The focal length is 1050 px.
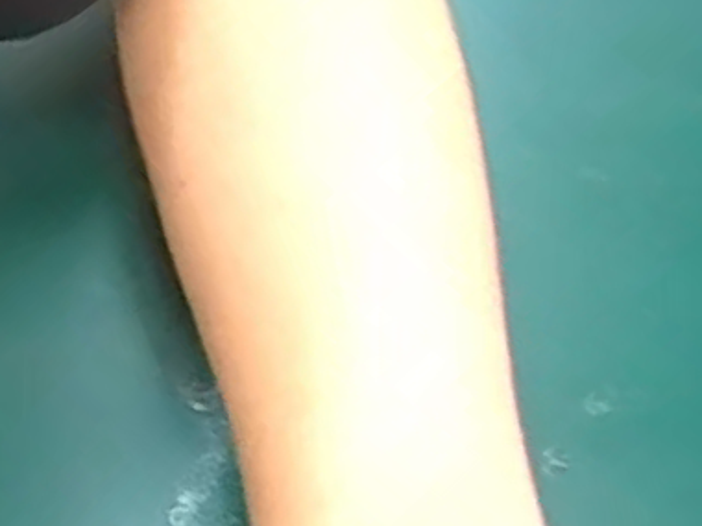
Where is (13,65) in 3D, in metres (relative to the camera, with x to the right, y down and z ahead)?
(-0.104, -0.061, 0.311)

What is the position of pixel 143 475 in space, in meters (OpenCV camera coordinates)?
(-0.046, 0.047, 0.231)

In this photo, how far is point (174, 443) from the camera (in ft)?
0.78

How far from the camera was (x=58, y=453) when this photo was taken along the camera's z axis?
0.23m

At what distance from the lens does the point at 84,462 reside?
0.23m

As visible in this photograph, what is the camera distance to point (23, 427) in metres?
0.24

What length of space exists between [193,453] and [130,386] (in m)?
0.02

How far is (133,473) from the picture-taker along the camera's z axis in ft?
0.76

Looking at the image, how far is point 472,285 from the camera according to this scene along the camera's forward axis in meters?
0.23

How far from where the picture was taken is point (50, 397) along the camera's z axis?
9.47 inches

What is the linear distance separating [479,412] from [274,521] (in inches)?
1.90

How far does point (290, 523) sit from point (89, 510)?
0.214ft

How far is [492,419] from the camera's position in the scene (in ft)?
0.69

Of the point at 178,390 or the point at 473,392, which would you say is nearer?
the point at 473,392

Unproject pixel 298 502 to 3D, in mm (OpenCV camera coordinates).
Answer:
(-9, 41, 181)

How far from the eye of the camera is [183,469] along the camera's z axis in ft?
0.77

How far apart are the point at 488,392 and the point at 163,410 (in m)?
0.08
